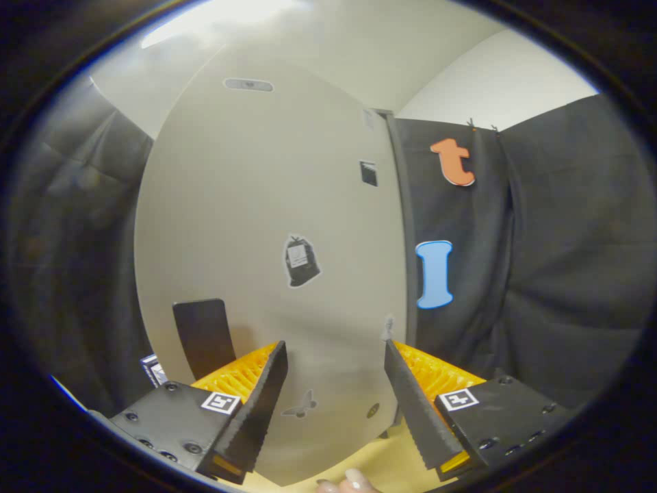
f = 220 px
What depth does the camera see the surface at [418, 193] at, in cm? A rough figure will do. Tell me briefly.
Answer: Its depth is about 71 cm.
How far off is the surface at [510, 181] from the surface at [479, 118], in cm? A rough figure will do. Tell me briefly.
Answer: Looks like 45 cm.
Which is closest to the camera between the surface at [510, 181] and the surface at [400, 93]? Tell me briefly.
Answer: the surface at [510, 181]
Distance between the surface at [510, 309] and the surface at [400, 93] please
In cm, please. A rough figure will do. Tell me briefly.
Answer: 178 cm
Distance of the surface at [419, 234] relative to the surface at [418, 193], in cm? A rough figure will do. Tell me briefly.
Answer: Estimated: 16 cm.
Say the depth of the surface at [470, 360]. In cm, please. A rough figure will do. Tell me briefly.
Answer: Its depth is about 70 cm.
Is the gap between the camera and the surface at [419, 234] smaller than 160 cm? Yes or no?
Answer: Yes.
